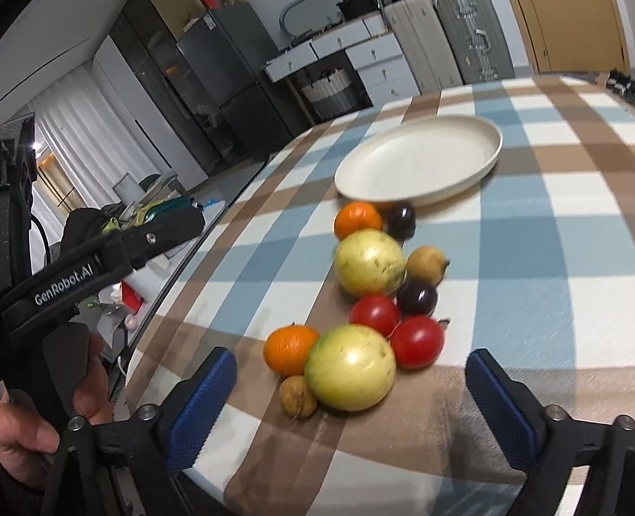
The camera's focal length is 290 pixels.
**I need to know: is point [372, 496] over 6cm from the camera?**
Yep

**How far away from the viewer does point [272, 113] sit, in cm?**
Approximately 206.9cm

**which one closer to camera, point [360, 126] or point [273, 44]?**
Point [360, 126]

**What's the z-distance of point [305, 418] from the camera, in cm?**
Approximately 17.2cm

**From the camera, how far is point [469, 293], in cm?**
Approximately 17.5cm

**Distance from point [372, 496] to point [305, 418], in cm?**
Approximately 7.0cm

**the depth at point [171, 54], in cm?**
Approximately 193.5cm

